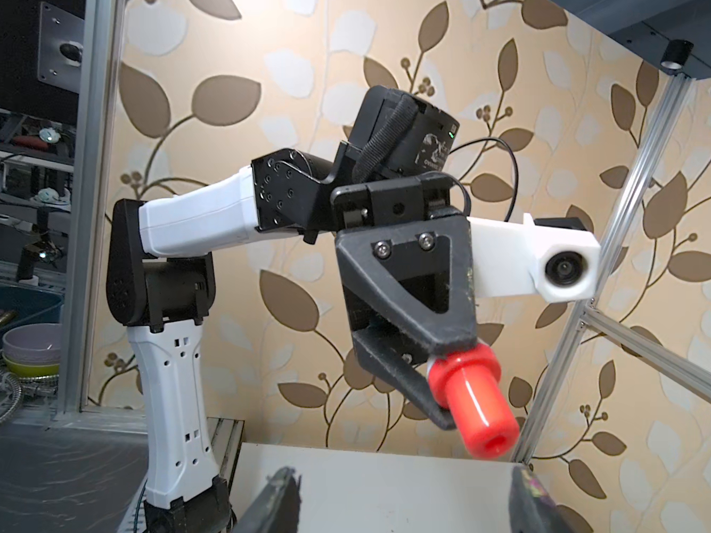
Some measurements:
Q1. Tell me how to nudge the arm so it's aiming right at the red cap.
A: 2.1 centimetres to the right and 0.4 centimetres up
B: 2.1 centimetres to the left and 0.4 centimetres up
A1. A

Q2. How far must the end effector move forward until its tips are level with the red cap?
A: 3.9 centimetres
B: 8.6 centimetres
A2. A

